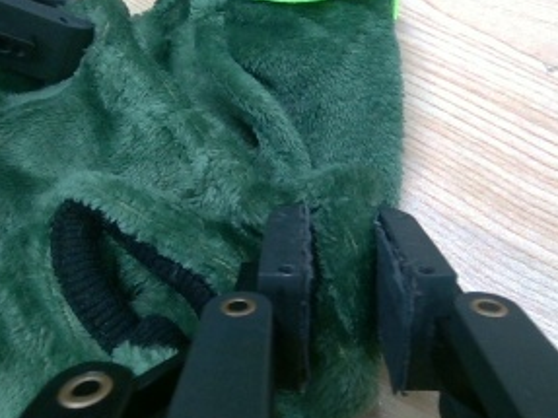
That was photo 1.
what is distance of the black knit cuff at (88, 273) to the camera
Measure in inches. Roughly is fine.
Along the camera's viewing axis, the black knit cuff at (88, 273) is 4 inches out.
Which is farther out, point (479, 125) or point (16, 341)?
Between point (16, 341) and point (479, 125), the one that lies farther from the camera is point (479, 125).
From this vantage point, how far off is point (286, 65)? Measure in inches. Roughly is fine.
From the look of it, point (286, 65) is 4 inches from the camera.
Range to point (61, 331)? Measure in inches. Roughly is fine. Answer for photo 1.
Along the camera's viewing axis, point (61, 331) is 4 inches out.
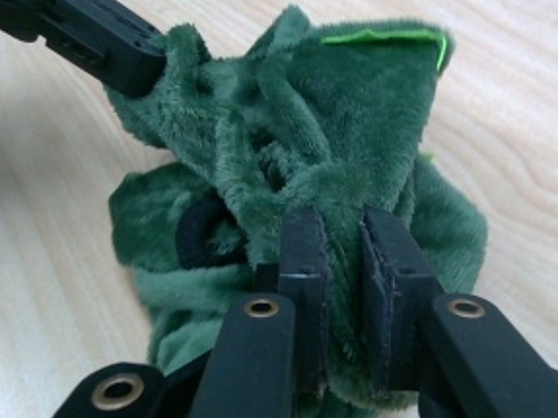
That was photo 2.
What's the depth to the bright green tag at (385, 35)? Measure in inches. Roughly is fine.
Measured from the camera, the bright green tag at (385, 35) is 5 inches away.
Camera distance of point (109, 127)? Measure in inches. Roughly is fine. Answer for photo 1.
The camera is separated from point (109, 127) by 5 inches.
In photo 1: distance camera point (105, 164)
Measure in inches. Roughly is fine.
The estimated depth of point (105, 164) from the camera is 4 inches.
